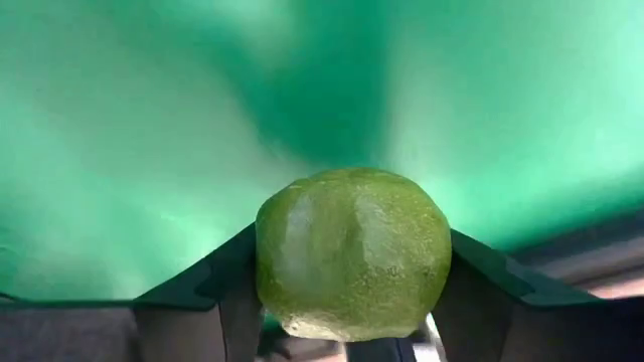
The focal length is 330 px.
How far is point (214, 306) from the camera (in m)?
0.058
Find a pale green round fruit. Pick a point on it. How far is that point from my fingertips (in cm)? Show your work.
Where the fingertips would meet: at (353, 236), depth ≈ 10.9 cm
Pale green round fruit: at (354, 244), depth ≈ 7.1 cm
Ahead = object depth − fingertip depth = 7.1 − 10.9 = -3.8 cm
Right of the fingertips ≈ -0.3 cm
Down from the fingertips ≈ -0.5 cm
Straight-line distance = √(ahead² + right² + down²) = √((-3.8)² + (-0.3)² + (-0.5)²) = 3.8 cm
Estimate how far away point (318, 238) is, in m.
0.073
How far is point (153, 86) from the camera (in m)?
0.091
